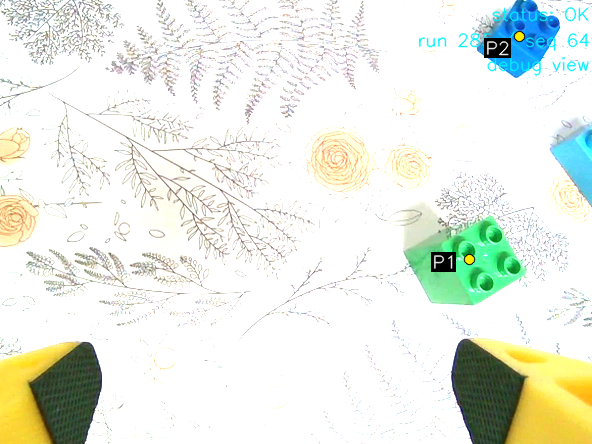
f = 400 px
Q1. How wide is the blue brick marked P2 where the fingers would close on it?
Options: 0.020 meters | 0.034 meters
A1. 0.034 meters

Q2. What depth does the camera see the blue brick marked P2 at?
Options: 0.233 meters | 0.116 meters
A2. 0.233 meters

